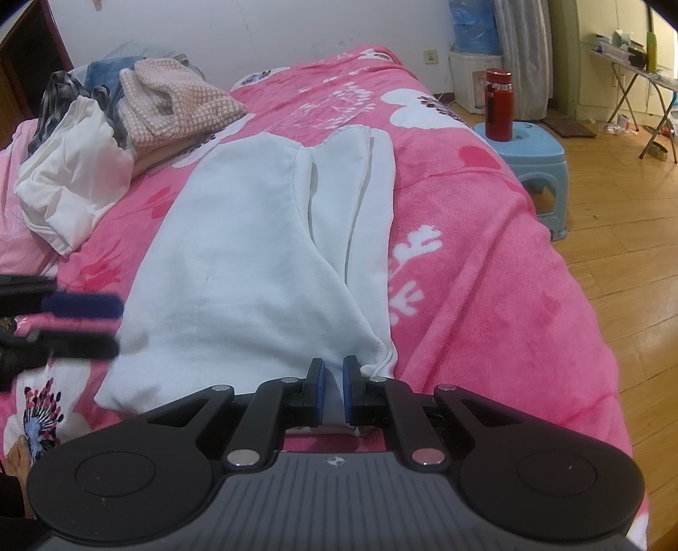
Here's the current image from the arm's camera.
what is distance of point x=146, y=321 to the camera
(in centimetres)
Close to 19.3 cm.
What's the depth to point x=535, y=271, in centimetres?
16.6 cm, roughly.
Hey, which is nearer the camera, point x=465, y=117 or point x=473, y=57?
Point x=473, y=57 sits closer.
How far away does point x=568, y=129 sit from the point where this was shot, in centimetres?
Roughly 114.7 cm.
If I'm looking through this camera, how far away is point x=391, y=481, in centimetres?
Roughly 5.1 cm.
